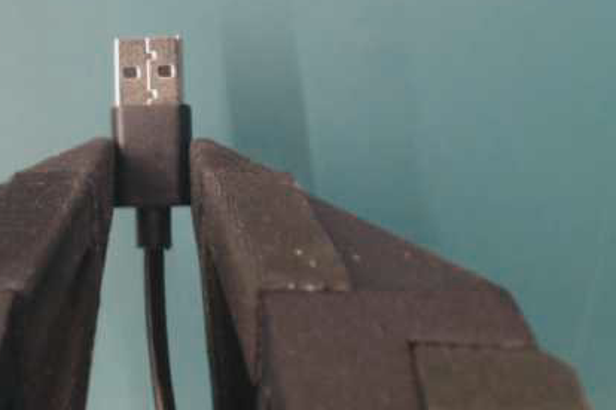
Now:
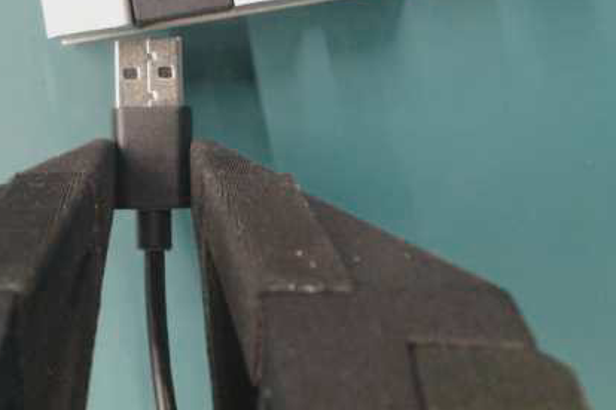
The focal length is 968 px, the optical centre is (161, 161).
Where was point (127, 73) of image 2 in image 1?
moved
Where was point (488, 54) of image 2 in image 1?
out of view
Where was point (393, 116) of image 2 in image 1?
out of view
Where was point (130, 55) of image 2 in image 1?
moved
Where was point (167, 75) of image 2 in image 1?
moved
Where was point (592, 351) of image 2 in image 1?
[517, 102]
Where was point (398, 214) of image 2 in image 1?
out of view
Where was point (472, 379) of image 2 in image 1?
on the gripper
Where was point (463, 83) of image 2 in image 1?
out of view
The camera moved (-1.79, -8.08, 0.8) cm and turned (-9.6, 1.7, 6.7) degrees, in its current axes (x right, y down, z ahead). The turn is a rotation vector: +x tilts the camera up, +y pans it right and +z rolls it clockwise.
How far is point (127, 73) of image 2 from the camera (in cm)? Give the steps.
In image 1: it moved, so can't triangulate
Estimated depth ~ 16.4 cm
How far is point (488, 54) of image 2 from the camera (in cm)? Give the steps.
In image 1: out of view, so can't triangulate
Estimated depth ~ 16.5 cm
